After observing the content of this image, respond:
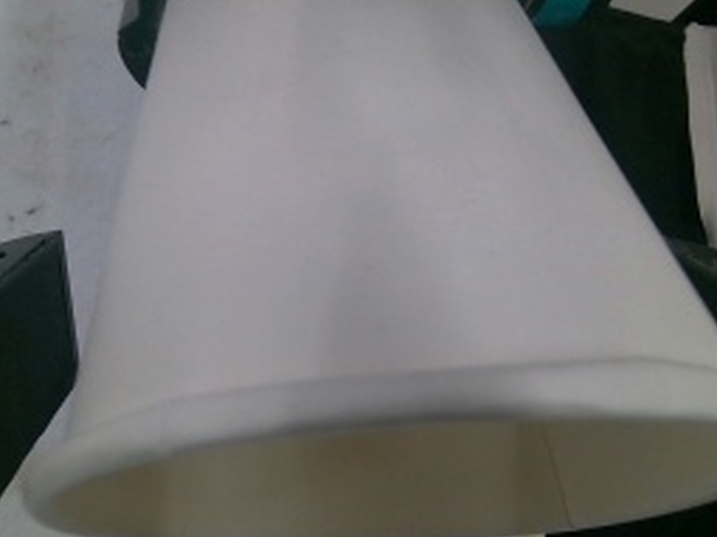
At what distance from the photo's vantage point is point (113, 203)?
170 millimetres

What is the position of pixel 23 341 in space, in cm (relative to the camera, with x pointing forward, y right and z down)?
(7.6, -4.4, 1.0)

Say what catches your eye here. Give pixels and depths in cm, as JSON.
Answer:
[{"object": "cup", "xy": [369, 240], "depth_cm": 4.8}]

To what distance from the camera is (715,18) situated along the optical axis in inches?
20.44

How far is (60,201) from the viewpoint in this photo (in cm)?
16.5

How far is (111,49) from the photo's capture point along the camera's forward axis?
177mm

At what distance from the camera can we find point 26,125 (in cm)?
16.6

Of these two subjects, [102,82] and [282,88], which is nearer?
[282,88]

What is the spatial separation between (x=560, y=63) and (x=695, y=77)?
0.083 m

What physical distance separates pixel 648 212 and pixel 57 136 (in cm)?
30.3

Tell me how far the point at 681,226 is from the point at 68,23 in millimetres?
318

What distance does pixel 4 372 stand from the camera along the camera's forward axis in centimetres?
7.1

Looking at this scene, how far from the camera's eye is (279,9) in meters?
0.060

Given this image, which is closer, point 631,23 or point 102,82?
point 102,82

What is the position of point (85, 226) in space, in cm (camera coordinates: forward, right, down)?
(16.6, -7.8, -1.2)

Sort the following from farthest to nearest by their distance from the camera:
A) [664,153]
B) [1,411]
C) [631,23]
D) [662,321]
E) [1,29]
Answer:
[631,23], [664,153], [1,29], [1,411], [662,321]

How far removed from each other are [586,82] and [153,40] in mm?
320

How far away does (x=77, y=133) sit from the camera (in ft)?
0.557
